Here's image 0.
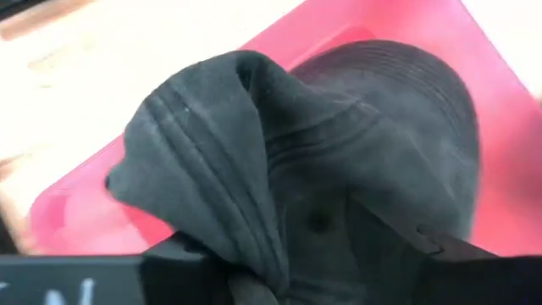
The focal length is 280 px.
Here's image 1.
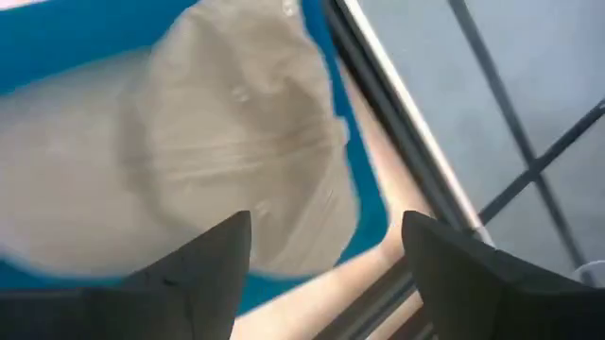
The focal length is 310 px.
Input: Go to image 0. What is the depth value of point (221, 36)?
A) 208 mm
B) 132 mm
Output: A
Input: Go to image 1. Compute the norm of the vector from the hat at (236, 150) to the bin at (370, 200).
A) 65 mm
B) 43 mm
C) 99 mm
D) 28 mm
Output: C
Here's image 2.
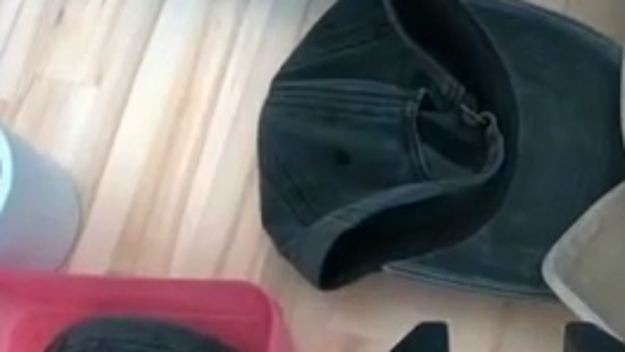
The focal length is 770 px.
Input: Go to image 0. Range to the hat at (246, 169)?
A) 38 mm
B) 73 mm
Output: B
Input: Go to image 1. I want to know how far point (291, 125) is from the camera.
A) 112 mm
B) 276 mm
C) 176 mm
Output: C
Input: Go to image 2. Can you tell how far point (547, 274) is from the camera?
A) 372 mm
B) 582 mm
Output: A
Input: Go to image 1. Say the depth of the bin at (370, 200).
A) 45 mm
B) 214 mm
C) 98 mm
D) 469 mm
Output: B
